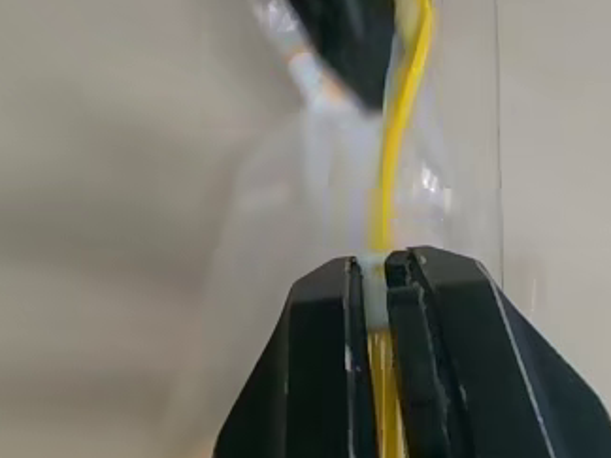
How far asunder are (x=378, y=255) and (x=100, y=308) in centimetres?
10.2

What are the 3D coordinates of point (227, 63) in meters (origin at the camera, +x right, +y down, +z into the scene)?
(-0.022, -0.047, 0.212)

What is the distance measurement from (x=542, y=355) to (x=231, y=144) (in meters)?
0.15

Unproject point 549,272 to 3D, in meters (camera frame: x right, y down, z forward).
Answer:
(0.091, 0.016, 0.277)

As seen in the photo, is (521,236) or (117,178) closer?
(117,178)

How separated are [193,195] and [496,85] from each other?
14.0cm

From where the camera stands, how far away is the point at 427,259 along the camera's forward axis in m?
0.09

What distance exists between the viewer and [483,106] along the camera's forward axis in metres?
0.28

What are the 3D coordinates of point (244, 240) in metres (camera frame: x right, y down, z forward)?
(-0.017, 0.003, 0.204)

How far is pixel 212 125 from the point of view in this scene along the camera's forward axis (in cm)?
20.6

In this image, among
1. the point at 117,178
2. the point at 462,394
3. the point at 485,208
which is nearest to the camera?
the point at 462,394

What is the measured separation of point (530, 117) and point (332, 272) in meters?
0.22

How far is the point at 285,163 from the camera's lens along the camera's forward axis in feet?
0.71

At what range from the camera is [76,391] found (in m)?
0.17

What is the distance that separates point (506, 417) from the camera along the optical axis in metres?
0.06

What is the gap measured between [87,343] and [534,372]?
0.427ft

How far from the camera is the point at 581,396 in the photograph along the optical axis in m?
0.07

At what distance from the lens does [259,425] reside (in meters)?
0.07

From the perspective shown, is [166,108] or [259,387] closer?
[259,387]

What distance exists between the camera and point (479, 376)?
0.07 m

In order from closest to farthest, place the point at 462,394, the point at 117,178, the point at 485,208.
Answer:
the point at 462,394 → the point at 117,178 → the point at 485,208

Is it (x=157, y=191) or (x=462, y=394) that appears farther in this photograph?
(x=157, y=191)

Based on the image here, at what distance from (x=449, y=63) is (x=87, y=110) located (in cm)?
13.7
